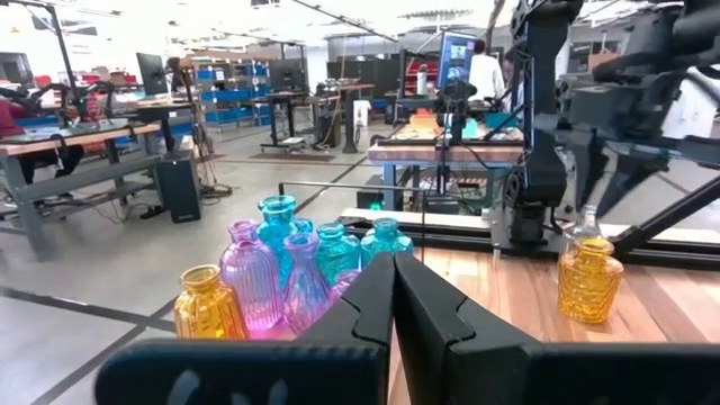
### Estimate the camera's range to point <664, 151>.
0.334m

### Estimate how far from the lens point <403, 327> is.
0.087m

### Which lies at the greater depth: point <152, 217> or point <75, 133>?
point <152, 217>

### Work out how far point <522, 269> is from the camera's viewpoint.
0.611m

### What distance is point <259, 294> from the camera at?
0.389m

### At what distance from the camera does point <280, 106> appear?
6.026m

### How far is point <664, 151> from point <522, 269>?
0.319m

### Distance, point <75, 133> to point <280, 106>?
3.394m

